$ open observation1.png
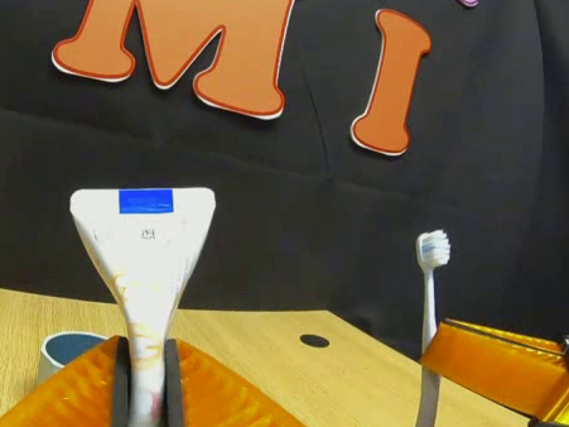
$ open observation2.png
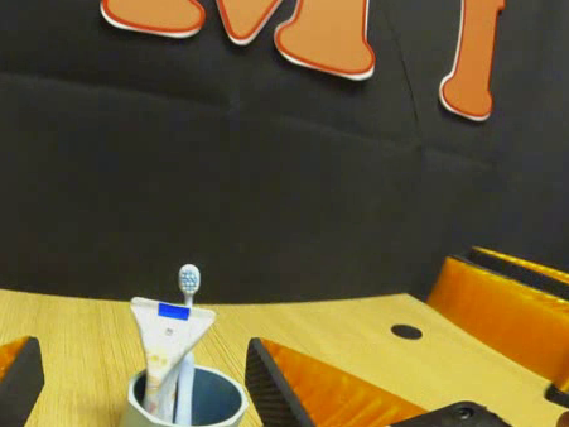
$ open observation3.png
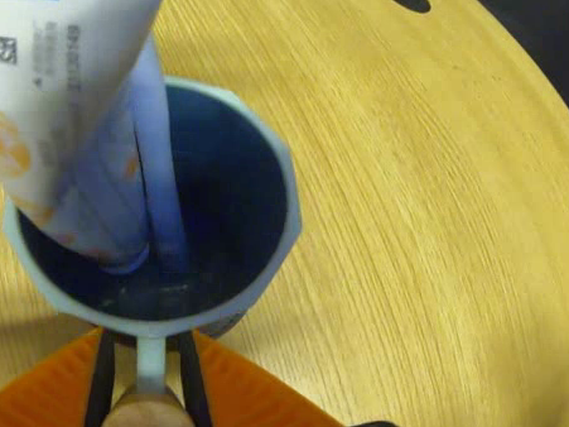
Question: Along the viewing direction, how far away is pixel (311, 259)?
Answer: 227 mm

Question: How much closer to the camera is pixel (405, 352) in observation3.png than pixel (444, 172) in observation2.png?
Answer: 462 mm

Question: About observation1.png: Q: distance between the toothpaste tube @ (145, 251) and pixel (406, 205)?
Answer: 832 mm

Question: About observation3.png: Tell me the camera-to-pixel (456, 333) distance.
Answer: 251 mm

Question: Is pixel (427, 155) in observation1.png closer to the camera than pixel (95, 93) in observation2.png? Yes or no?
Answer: no

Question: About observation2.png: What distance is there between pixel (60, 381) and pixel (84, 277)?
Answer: 200 mm

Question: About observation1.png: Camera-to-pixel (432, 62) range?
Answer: 828 mm

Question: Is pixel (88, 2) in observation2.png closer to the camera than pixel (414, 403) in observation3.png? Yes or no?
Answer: no

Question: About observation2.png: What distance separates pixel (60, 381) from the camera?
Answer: 345 mm

